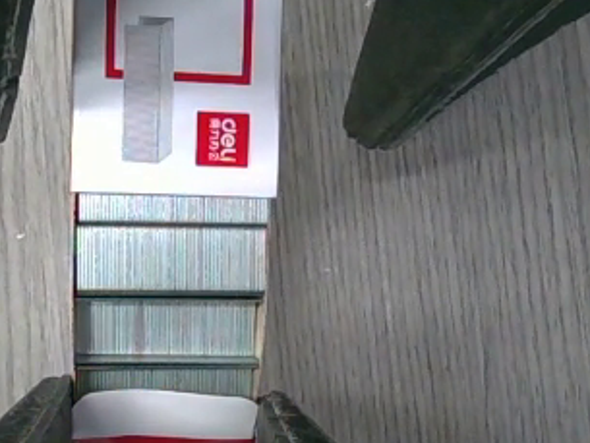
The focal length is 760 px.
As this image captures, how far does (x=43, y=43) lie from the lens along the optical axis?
0.211m

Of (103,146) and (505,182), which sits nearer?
(103,146)

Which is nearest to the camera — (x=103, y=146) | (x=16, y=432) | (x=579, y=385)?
(x=16, y=432)

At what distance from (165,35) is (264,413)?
0.227 ft

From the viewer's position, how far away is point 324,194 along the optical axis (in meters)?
0.202

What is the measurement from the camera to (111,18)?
13.7cm

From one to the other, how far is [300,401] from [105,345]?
71 mm

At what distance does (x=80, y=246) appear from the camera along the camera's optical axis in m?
0.137

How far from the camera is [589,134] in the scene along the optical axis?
201mm

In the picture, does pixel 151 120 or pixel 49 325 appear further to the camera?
pixel 49 325

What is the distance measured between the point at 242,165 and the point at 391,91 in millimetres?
42

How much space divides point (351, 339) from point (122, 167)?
85mm

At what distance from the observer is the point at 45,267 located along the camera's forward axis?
0.662ft

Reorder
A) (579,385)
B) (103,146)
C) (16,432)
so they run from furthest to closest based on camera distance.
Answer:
(579,385), (103,146), (16,432)

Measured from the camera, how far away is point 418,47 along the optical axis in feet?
0.523

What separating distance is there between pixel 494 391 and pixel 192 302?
0.294ft

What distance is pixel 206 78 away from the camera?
0.140m

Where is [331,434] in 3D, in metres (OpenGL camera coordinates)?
(0.009, -0.054, -0.193)

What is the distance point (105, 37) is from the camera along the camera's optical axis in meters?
0.137

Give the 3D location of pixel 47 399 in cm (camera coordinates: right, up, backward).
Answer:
(-4.3, -3.1, -12.7)

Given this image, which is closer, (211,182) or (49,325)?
(211,182)

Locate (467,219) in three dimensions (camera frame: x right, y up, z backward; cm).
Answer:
(4.2, 0.0, -19.9)
